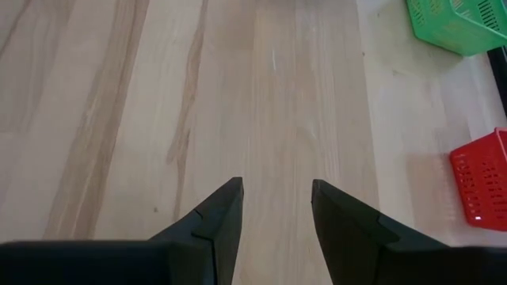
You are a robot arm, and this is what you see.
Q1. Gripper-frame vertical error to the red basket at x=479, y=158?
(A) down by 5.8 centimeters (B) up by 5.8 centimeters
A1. A

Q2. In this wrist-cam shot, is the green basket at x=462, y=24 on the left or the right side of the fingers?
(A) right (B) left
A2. A

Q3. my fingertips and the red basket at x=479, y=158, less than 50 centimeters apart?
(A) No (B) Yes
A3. B

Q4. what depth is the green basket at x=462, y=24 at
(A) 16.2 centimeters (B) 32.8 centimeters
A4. B

